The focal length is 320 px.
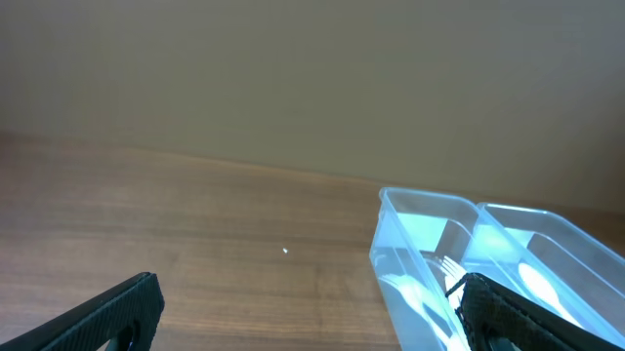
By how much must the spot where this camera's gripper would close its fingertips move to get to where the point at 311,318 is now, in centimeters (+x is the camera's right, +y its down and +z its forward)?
(-0.1, 11.1, 22.7)

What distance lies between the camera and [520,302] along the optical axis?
72 millimetres

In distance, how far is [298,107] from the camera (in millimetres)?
575

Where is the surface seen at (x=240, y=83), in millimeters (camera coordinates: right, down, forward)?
(-124, -160, 544)

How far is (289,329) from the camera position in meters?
0.307

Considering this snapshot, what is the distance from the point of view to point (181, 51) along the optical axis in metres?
0.510

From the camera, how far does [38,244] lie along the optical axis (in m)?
0.343

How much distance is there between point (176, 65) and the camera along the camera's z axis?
521mm

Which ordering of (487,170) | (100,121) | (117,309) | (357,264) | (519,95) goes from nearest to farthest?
(117,309), (357,264), (100,121), (519,95), (487,170)

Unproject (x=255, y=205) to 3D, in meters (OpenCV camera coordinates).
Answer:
(-0.090, 0.045, 0.495)

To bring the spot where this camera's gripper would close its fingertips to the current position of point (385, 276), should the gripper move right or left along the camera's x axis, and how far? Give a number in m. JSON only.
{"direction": "right", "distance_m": 0.083}

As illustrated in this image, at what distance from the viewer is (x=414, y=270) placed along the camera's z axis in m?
0.284

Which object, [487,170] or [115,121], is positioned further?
[487,170]

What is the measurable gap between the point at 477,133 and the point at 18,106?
835mm

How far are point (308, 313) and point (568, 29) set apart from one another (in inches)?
25.37

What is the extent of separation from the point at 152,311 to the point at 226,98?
1.664 ft

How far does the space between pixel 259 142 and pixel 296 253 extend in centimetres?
26.3

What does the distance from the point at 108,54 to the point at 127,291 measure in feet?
1.822

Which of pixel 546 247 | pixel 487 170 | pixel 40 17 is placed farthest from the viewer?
pixel 487 170

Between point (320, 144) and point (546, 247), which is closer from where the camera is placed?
point (546, 247)

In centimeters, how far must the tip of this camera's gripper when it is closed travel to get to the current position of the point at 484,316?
4.8

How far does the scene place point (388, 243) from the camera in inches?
14.23

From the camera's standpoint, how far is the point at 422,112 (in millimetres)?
602

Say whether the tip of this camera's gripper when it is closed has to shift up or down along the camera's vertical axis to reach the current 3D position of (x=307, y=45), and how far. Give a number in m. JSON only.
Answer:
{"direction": "up", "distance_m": 0.251}

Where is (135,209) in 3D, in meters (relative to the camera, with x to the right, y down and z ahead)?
(-0.242, 0.045, 0.429)

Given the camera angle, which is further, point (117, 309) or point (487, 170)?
point (487, 170)

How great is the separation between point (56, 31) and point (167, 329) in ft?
1.603
